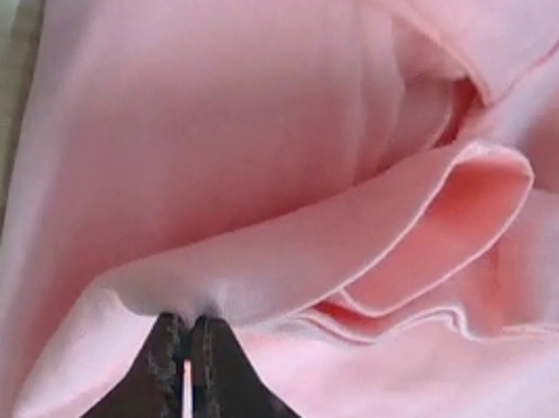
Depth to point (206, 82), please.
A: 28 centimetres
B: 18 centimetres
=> B: 18 centimetres
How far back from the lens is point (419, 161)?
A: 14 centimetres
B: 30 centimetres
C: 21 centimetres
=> C: 21 centimetres
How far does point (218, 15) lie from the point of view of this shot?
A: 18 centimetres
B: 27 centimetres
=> A: 18 centimetres
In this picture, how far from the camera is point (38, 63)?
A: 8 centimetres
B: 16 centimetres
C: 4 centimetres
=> B: 16 centimetres
